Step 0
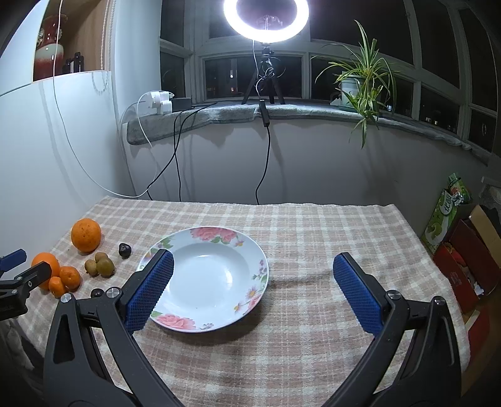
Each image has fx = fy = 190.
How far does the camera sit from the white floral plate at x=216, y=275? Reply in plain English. Somewhere near 25 cm.
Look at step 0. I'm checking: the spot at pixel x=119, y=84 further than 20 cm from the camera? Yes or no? Yes
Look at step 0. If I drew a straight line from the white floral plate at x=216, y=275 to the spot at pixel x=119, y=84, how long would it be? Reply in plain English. Around 66 cm, point to point.
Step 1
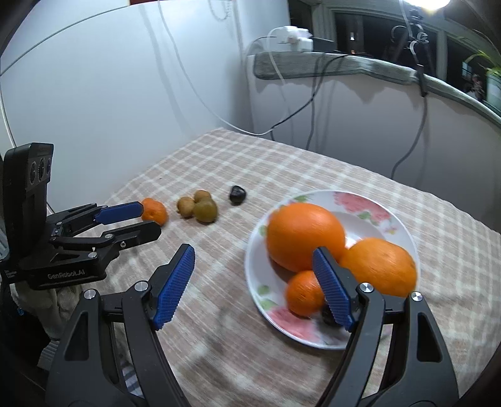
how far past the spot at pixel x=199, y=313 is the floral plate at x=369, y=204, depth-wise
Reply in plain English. by 4 cm
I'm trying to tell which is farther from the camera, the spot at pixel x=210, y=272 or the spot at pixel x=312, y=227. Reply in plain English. Farther: the spot at pixel x=210, y=272
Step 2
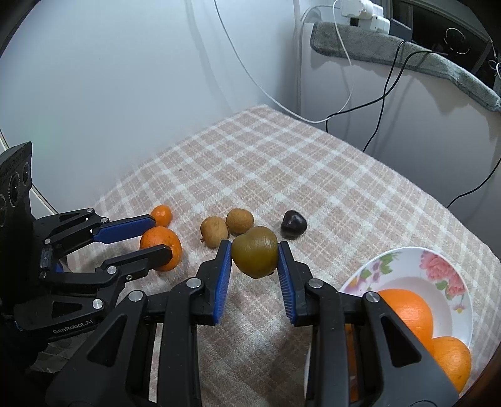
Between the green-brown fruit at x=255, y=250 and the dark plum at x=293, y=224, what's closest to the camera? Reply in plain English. The green-brown fruit is nearer the lens.
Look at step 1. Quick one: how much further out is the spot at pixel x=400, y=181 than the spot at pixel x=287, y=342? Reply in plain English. Estimated 26 cm.
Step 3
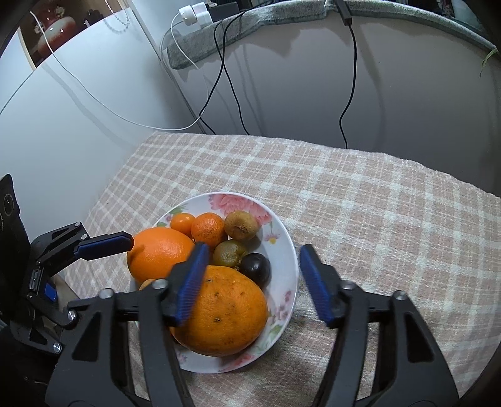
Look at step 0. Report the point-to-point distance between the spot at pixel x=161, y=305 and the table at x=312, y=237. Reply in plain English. Best guess: 26 cm.
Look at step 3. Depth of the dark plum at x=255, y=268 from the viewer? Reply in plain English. Looks like 14 cm.
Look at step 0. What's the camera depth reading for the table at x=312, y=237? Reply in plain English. 32 cm.
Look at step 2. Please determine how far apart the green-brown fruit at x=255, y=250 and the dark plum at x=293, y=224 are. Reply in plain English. Around 7 cm, point to point.
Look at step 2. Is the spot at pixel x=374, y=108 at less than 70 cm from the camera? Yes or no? Yes
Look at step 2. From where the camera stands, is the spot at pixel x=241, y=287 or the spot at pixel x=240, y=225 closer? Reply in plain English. The closer one is the spot at pixel x=241, y=287.
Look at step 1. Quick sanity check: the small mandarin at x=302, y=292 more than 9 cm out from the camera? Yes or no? Yes
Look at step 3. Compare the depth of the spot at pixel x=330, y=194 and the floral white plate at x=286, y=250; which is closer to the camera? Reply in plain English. The floral white plate at x=286, y=250 is closest.
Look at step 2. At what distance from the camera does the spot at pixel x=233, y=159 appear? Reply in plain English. Approximately 27 cm.
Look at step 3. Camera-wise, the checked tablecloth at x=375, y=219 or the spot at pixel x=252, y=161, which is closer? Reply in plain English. The checked tablecloth at x=375, y=219 is closest.
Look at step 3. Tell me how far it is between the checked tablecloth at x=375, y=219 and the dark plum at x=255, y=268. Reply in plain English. Looks like 12 cm.
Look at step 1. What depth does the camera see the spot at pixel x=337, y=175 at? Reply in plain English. 29 cm or so.
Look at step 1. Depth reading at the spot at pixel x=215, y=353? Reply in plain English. Close to 13 cm.
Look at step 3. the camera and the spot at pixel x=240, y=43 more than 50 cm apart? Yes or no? No
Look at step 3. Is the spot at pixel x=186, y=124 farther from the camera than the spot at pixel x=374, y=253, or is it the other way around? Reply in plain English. The spot at pixel x=186, y=124 is farther.
